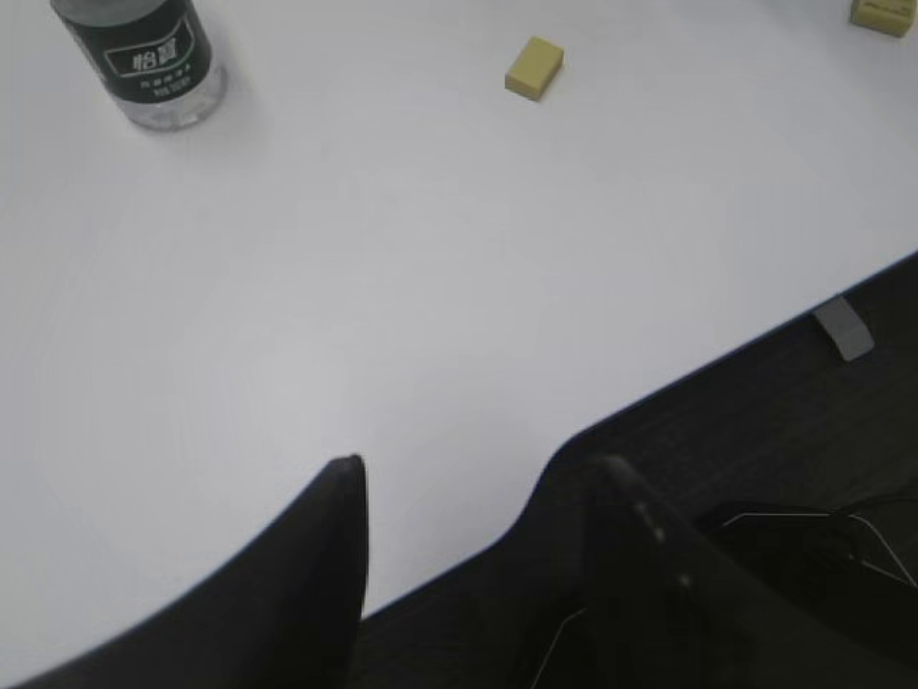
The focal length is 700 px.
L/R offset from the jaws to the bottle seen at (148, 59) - left: 14.7 centimetres
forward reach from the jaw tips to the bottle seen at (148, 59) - 24.7 centimetres
